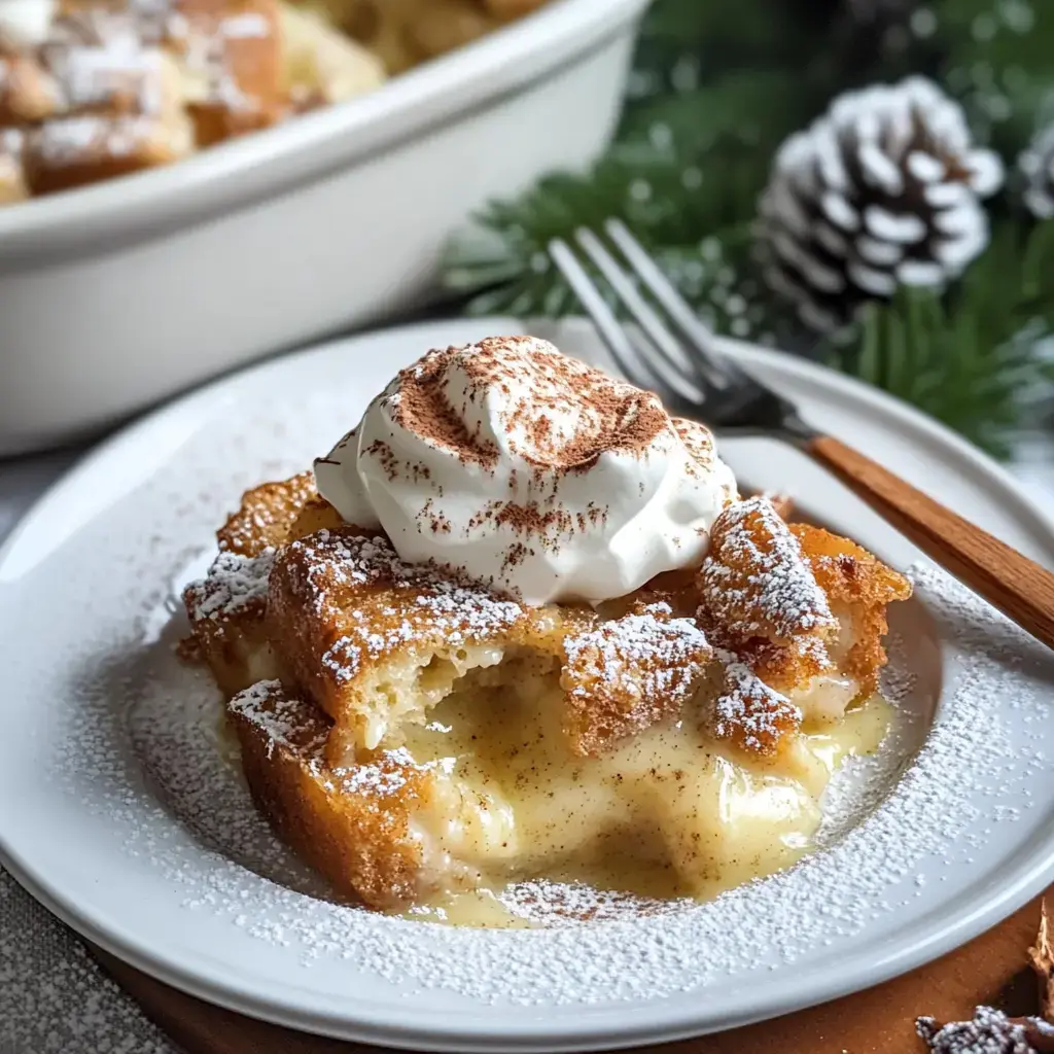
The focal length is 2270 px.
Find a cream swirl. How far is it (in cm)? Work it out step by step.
Position in the image: (530, 472)
Opposite edges: (338, 444), (733, 497)
Size in pixels = √((733 - 338)² + (497 - 444)²) = 399 px
Actual size ≈ 6.0 cm
Depth = focal length × actual size / size in pixels = 2270 × 6.0 / 399 = 34.1 cm
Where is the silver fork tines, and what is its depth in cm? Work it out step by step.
Position in the image: (667, 340)
Opposite edges: (558, 238), (800, 434)
Size in pixels = √((800 - 558)² + (434 - 238)²) = 311 px
Actual size ≈ 6.1 cm
Depth = focal length × actual size / size in pixels = 2270 × 6.1 / 311 = 44.5 cm
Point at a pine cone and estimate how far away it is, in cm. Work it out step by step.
Position in the image: (874, 202)
Opposite edges: (777, 292), (964, 117)
Size in pixels = √((964 - 777)² + (292 - 117)²) = 256 px
Actual size ≈ 5.6 cm
Depth = focal length × actual size / size in pixels = 2270 × 5.6 / 256 = 49.7 cm
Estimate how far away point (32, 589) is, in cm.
37.4
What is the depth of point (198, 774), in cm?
34.6
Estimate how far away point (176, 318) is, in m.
0.45
